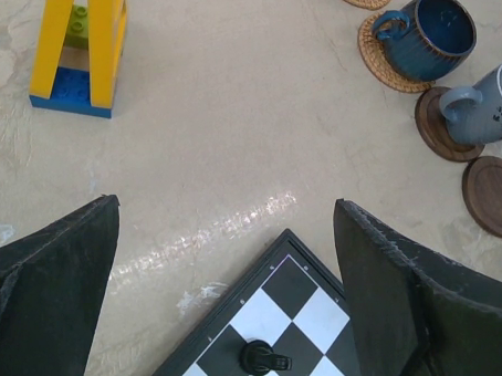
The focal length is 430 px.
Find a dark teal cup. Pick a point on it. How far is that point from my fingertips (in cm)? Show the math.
Where the fingertips would meet: at (225, 209), depth ~ 14.8 cm
Dark teal cup: at (420, 41), depth ~ 42.5 cm
Forward = object depth - fingertip depth = 42.5 - 14.8 = 27.7 cm
Right of the fingertips ~ 17.8 cm
Down from the fingertips ~ -12.0 cm
Distance = sqrt(forward**2 + right**2 + down**2) = sqrt(27.7**2 + 17.8**2 + (-12.0)**2) = 35.0 cm
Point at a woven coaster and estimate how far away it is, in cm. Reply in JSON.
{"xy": [378, 1], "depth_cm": 51.4}
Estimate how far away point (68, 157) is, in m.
0.350
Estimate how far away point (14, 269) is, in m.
0.085
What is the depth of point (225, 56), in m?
0.429
